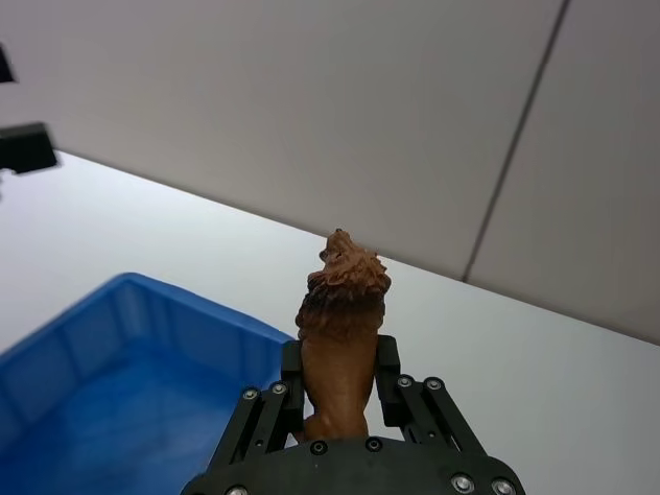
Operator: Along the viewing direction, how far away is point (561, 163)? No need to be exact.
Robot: I'd estimate 0.41 metres.
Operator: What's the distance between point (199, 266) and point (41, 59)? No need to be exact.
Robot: The distance is about 0.46 metres.
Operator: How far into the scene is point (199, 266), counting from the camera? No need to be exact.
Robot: Roughly 0.50 metres from the viewpoint.
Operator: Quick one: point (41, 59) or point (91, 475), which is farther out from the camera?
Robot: That would be point (41, 59).
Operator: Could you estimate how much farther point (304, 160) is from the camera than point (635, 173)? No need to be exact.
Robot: The gap is 0.15 metres.
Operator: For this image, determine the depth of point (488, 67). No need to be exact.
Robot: About 0.40 metres from the camera.
